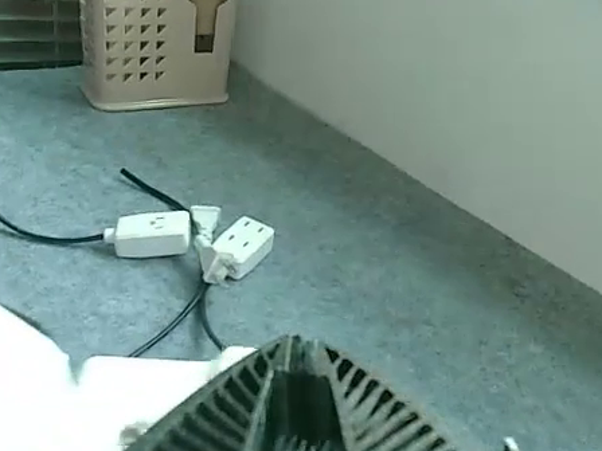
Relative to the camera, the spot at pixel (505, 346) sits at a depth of 19.7 in.
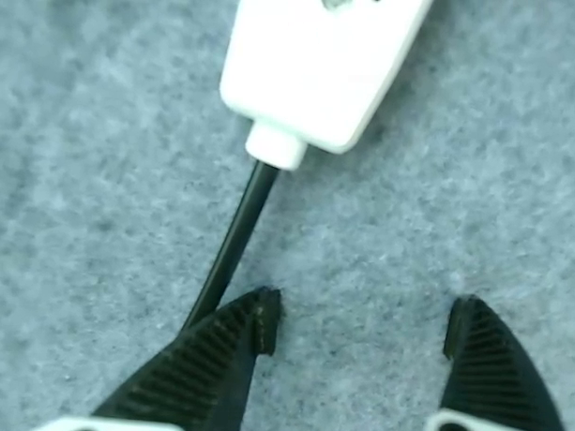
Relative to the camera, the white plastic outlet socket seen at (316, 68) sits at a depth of 3.9 in.
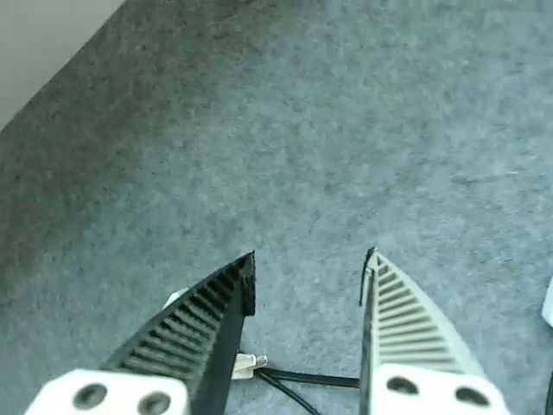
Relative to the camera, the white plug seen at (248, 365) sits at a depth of 9.9 in.
